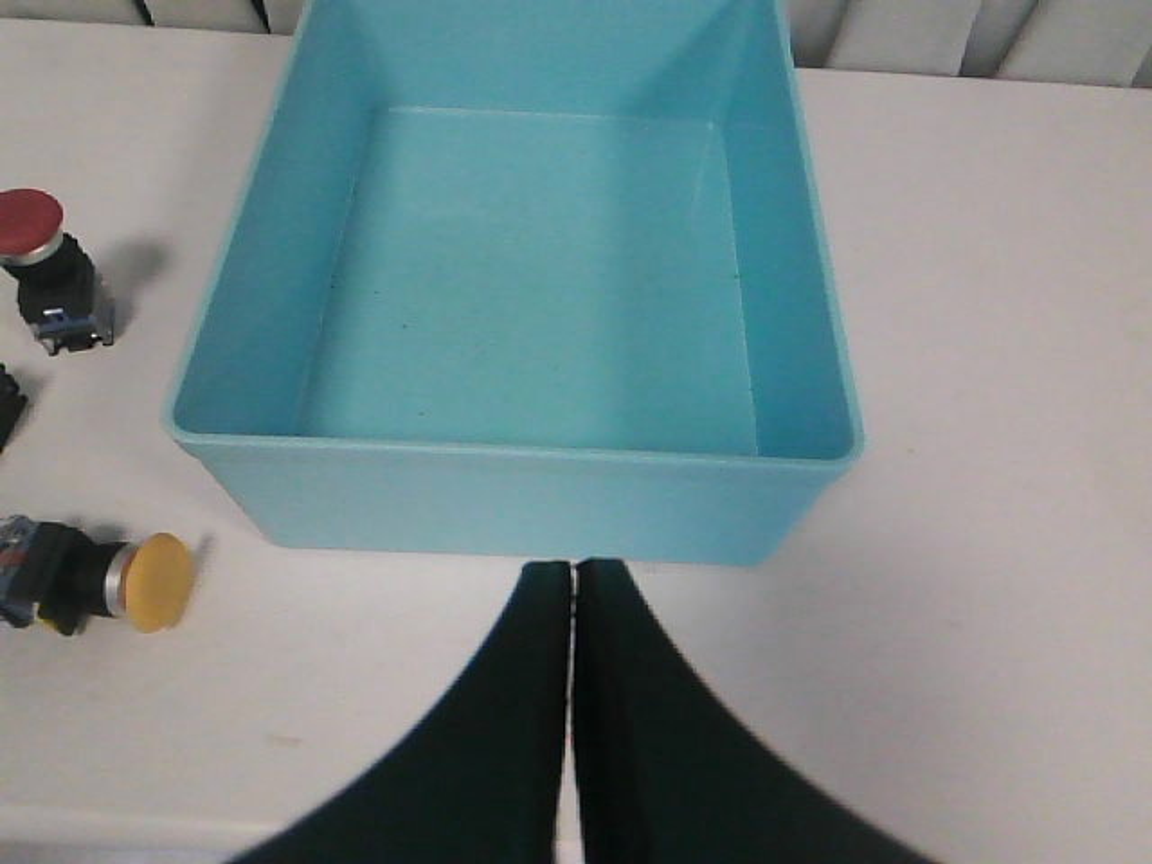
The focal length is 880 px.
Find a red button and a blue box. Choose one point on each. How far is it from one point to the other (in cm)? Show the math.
Red button: at (29, 211), depth ≈ 38.8 cm
Blue box: at (517, 315), depth ≈ 45.1 cm
Offset in the image plane ≈ 21.1 cm
Depth offset = 45.1 - 38.8 = 6.3 cm
Total distance = √(offset in the image plane² + depth offset²) = √(21.1² + 6.3²) = 22.0 cm
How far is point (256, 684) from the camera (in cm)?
35.1
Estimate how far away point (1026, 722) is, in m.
0.357
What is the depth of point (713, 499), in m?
0.323
